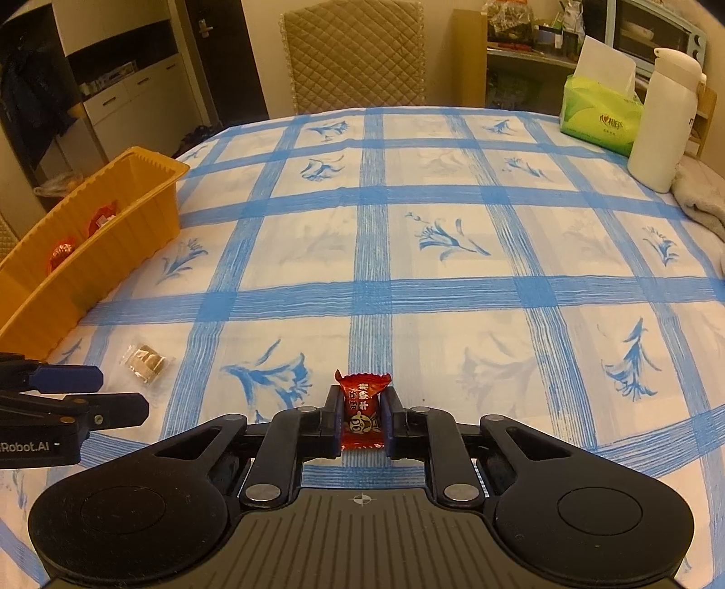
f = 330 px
Given the spot at pixel (386, 271) and the spot at pixel (420, 481), return the one closer to the camera.
spot at pixel (420, 481)

How far away does the spot at pixel (409, 209) sit from the point where this was shot? Answer in millimeters. Number only.
272

I need to know which of the spot at pixel (364, 379) and the spot at pixel (608, 165) is farther from the camera.
spot at pixel (608, 165)

Depth of the spot at pixel (417, 128) from the viewer? Answer in millimeters. Number only.
382

How far does the spot at pixel (582, 118) lie from the point of view of this shot? Answer in millimeters. Number only.
331

The spot at pixel (420, 481) from the spot at pixel (409, 209), distance? Answer in millimeters. Number only.
210

If I drew a straight line from the spot at pixel (386, 271) to the spot at pixel (582, 118), how long would it be? Answer in millimeters. Number only.
382

how far away is the spot at pixel (364, 379) from the spot at pixel (417, 128)
Answer in millimeters. Number only.
362

